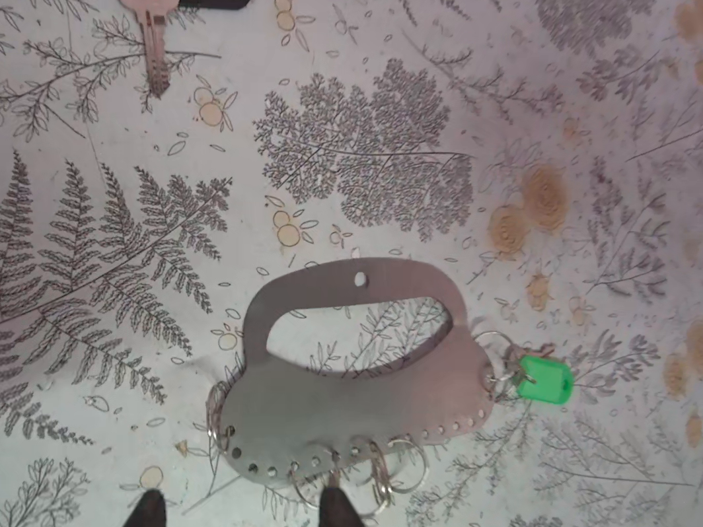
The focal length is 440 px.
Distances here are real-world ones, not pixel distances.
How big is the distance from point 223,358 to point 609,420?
0.26 meters

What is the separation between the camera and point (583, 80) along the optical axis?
1.124ft

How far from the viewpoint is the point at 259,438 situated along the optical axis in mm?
180

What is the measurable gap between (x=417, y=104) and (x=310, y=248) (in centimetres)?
10.3

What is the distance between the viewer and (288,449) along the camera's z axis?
18.7 cm

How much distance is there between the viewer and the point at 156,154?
0.17 meters

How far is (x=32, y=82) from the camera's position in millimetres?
141

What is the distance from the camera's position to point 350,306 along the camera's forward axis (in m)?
0.22

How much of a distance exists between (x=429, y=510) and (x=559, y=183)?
0.658ft

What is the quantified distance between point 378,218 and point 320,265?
42 millimetres

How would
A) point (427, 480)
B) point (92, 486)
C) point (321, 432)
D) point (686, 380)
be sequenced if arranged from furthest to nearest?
point (686, 380) → point (427, 480) → point (321, 432) → point (92, 486)

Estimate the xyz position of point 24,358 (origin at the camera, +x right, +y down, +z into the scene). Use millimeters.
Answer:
(-113, 31, 133)

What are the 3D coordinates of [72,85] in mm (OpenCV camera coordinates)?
(-106, -64, 149)

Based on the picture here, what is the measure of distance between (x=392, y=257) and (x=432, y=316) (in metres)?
0.04

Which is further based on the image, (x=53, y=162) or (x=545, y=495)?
(x=545, y=495)

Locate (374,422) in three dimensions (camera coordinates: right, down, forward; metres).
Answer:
(0.008, 0.068, 0.211)

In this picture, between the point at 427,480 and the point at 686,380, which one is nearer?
the point at 427,480

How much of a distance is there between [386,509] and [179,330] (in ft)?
0.42

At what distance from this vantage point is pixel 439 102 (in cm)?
26.3

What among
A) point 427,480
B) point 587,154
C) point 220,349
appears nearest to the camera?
point 220,349

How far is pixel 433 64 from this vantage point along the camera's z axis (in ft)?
0.86

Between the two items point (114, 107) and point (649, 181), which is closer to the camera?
point (114, 107)

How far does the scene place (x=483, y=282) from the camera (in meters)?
0.27
